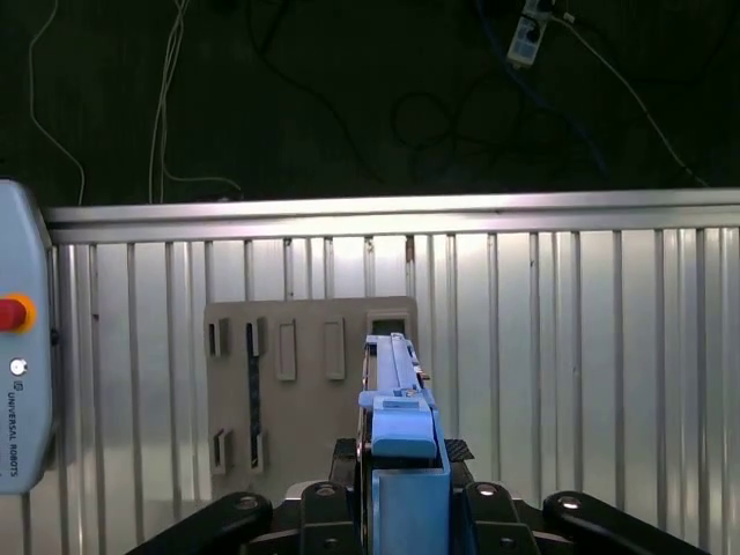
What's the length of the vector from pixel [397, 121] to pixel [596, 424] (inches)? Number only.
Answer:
40.6
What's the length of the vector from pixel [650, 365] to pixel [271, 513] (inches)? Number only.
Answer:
17.5
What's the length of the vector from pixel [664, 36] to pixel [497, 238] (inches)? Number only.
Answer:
48.4
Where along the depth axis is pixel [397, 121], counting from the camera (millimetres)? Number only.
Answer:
1276
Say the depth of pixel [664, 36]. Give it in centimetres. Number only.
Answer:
124.3
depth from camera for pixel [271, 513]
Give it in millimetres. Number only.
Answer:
109
